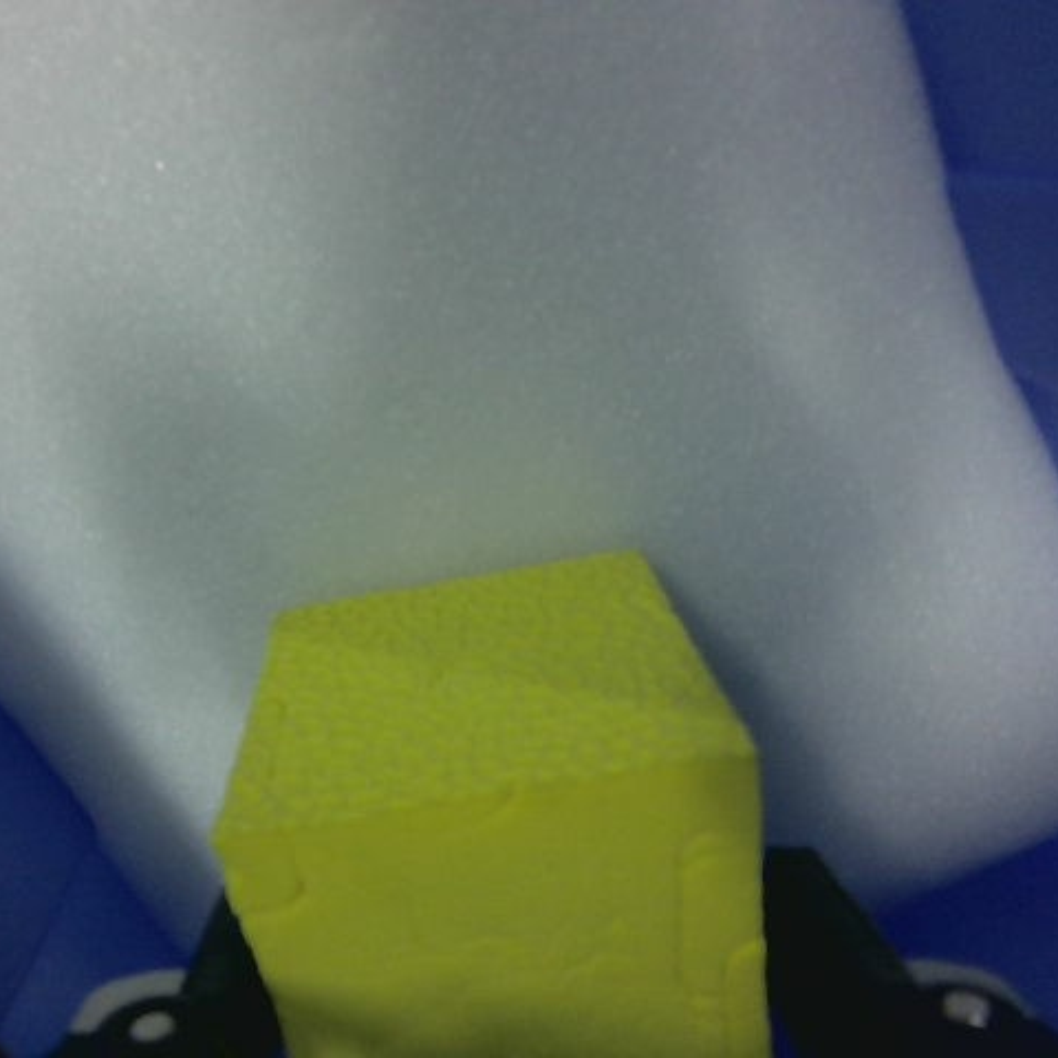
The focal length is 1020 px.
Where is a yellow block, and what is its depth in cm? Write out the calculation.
Position in the image: (492, 748)
Edge pixels: (218, 824), (760, 803)
Span in the image = √((760 − 218)² + (824 − 803)²) = 542 px
Physical span ≈ 5.8 cm
Depth = focal length × physical span / span in the image = 1020 × 5.8 / 542 = 10.9 cm
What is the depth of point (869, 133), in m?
0.14
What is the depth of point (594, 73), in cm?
13.8
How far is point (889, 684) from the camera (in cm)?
17.5
